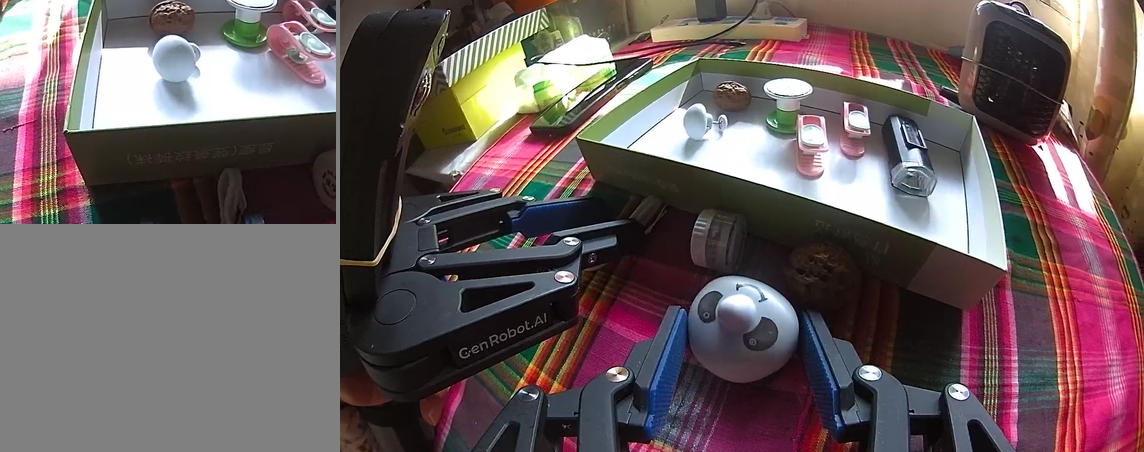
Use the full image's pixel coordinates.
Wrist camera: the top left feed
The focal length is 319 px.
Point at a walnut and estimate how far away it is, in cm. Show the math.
Pixel: (172, 16)
Endpoints: (148, 18), (194, 17)
Apparent span = sqrt((194 - 148)^2 + (18 - 17)^2) = 46 px
Physical span: about 2.9 cm
Distance = focal length * physical span / apparent span = 319 * 2.9 / 46 = 20.1 cm
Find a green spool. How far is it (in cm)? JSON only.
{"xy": [247, 16], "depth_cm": 19.2}
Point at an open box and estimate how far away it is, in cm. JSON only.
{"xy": [275, 135], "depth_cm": 12.4}
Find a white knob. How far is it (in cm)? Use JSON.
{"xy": [174, 58], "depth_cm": 16.7}
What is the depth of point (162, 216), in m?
0.130
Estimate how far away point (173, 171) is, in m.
0.134
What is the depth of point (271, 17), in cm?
23.2
